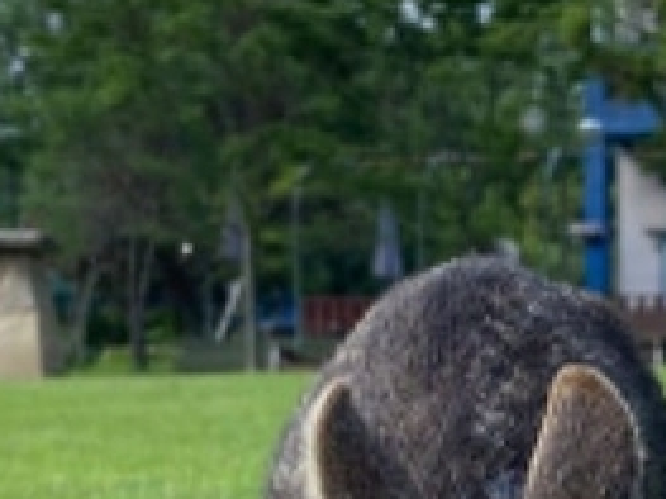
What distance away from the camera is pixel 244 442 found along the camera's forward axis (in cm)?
1229

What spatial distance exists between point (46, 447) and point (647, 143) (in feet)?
83.1

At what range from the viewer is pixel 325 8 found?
37.7m

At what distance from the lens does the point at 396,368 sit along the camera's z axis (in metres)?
4.11

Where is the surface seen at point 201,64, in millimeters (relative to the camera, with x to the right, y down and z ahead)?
(-2017, -2843, 38235)

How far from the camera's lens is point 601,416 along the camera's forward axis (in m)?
2.78

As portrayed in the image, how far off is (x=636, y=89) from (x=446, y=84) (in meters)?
5.46

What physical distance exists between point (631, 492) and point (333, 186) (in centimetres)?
3416

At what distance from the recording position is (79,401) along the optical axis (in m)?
18.2

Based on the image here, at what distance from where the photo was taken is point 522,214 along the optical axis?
41285mm

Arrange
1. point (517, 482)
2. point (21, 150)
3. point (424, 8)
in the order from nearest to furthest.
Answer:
point (517, 482)
point (424, 8)
point (21, 150)

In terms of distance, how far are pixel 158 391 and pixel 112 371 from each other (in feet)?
63.2

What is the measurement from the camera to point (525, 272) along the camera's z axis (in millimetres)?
4763

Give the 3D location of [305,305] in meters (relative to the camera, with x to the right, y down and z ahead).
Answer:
(-0.47, 0.94, 41.77)

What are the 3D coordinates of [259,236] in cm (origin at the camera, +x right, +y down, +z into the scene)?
(-117, -20, 3979)

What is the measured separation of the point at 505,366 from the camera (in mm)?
4053

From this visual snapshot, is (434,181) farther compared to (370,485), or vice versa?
(434,181)

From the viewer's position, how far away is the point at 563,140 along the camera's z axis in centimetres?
3998

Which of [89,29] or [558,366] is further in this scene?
[89,29]

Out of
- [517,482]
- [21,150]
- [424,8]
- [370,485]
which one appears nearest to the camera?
[370,485]

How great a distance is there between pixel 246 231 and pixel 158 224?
6.11 metres

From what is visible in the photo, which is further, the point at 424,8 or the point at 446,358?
the point at 424,8

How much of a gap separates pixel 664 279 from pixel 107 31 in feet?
31.6
